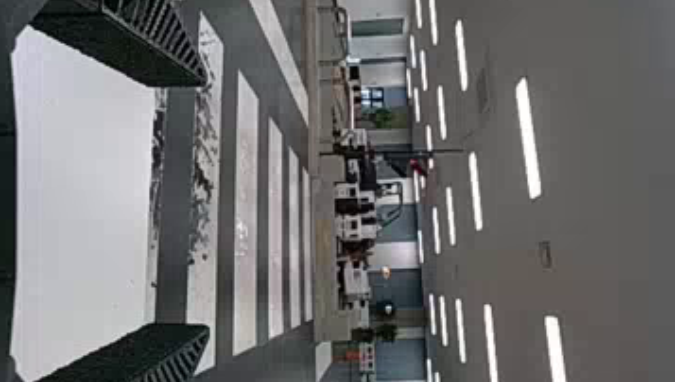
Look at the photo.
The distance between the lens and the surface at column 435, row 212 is 1063 centimeters.
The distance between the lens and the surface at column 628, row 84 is 251 centimeters.
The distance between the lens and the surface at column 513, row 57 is 462 centimeters.
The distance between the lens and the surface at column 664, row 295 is 223 centimeters.
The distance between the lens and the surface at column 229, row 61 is 325 centimeters.
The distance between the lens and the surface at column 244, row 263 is 333 centimeters.
